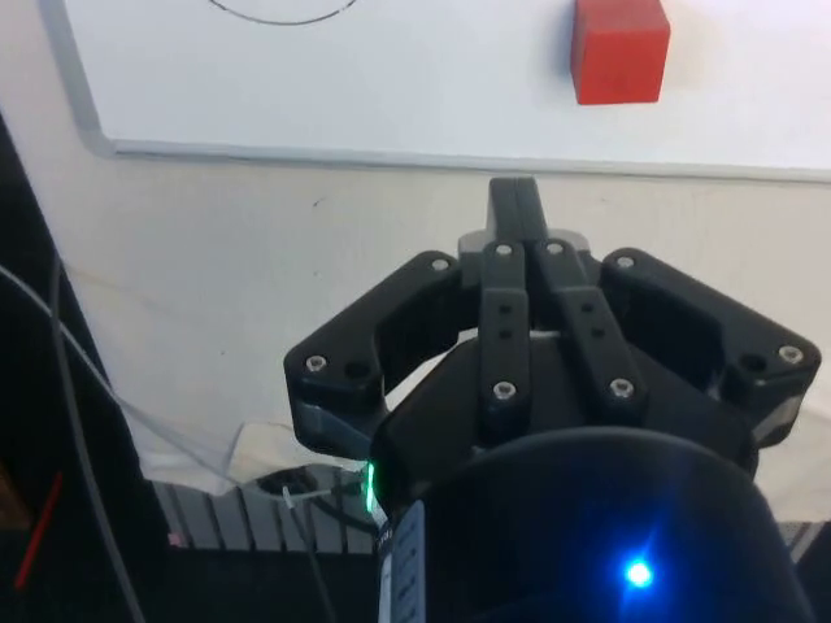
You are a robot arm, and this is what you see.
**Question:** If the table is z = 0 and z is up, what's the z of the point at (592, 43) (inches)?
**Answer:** 2.3 inches.

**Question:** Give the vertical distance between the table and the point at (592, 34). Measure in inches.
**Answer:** 2.3 inches.

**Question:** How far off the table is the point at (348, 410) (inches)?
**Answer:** 16.1 inches.

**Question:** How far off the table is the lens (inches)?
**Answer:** 19.9 inches.

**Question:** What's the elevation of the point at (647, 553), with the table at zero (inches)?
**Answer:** 17.8 inches.

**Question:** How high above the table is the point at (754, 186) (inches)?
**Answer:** 0.0 inches.

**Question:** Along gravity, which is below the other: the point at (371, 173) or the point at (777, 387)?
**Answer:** The point at (371, 173).

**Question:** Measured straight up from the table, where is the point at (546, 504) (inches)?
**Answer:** 17.5 inches.

